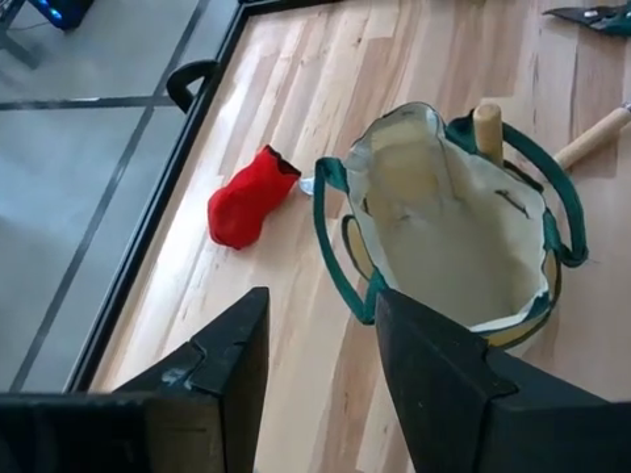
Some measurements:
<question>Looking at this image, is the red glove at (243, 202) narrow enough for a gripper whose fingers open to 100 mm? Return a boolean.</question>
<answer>true</answer>
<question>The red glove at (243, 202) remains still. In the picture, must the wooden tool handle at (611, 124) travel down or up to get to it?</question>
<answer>down</answer>
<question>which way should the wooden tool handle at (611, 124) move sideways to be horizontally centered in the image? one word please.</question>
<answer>left</answer>
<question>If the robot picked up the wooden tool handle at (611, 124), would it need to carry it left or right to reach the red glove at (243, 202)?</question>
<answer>left</answer>
